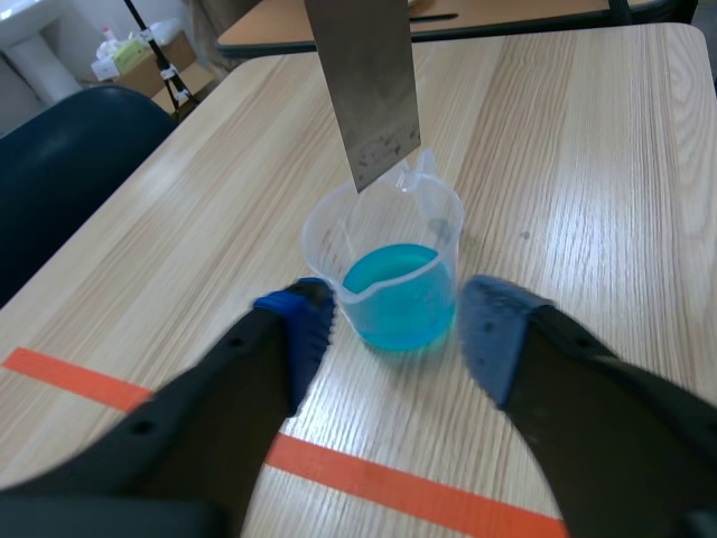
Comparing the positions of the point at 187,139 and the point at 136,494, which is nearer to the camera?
the point at 136,494

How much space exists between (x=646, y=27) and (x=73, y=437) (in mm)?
665

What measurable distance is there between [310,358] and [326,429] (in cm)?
15.7

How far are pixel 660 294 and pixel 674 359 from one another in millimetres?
46

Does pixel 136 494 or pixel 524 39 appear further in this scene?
pixel 524 39

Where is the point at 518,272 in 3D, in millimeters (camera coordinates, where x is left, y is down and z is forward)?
(-111, -3, 310)

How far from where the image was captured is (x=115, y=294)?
405 mm

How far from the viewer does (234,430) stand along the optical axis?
0.303ft

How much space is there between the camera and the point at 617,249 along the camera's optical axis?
303 millimetres

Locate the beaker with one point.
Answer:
(392,275)

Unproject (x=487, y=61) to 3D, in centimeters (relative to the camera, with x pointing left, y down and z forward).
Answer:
(-14.6, -25.1, 50.6)

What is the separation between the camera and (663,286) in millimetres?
277

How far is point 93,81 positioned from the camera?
1941 millimetres

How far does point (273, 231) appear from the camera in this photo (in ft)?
1.330

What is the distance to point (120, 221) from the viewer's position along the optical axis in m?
0.481

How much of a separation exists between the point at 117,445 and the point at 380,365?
8.99 inches

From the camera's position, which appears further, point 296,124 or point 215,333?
point 296,124

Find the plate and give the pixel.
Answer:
(364, 91)

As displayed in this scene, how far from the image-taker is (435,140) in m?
0.432
